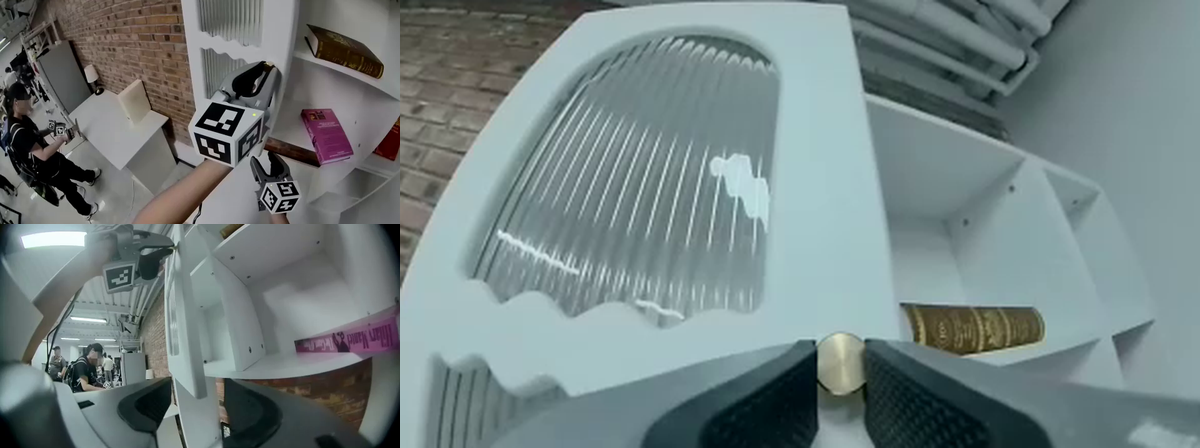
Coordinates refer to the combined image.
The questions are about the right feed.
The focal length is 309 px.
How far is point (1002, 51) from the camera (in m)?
0.974
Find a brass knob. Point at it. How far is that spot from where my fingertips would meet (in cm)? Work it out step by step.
Where the fingertips would meet: at (867, 330), depth ≈ 11.0 cm
Brass knob: at (839, 366), depth ≈ 9.3 cm
Forward = object depth - fingertip depth = 9.3 - 11.0 = -1.7 cm
Right of the fingertips ≈ -1.1 cm
Down from the fingertips ≈ 0.5 cm
Distance = √(forward² + right² + down²) = √((-1.7)² + (-1.1)² + 0.5²) = 2.1 cm
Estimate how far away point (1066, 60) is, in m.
1.049
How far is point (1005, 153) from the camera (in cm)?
49.7
